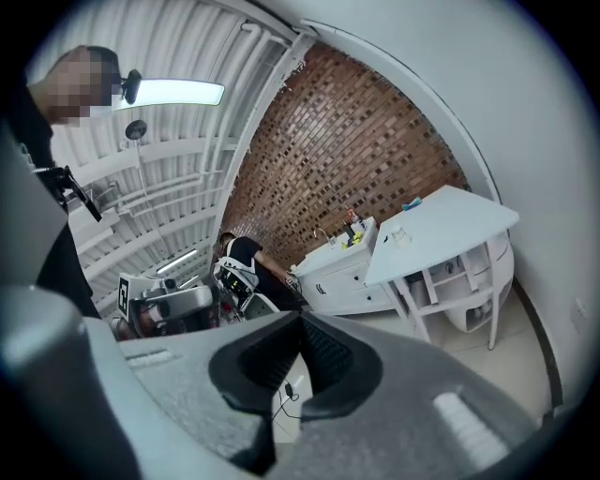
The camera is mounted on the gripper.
- Looking at this photo, what's the depth of point (x=195, y=222), in feet? Reply in plain English.
- The camera is separated from point (x=195, y=222) by 9.3 feet.
- Measure point (x=348, y=225) to point (x=235, y=206), straight line. Give it in feet. Reply in plain English.
- Measured point to point, point (x=348, y=225) and point (x=235, y=206) are 6.8 feet apart.
- Which of these is closer to the viewer: point (x=235, y=206) or point (x=273, y=182)? Reply in plain English.
- In the comparison between point (x=235, y=206) and point (x=273, y=182), the closer to the camera is point (x=273, y=182).
- What is the depth value of point (x=237, y=149), in feet? Reply in plain English.
- Point (x=237, y=149) has a depth from the camera of 5.4 feet.
- Looking at this photo, what's the depth of point (x=385, y=208), in feet? Reply in plain English.
- The distance from the camera to point (x=385, y=208) comes out to 3.7 feet.
- Please report the distance between the lens and point (x=180, y=150). Give it in feet. Reply in plain English.
- Judging by eye, point (x=180, y=150) is 4.2 feet from the camera.
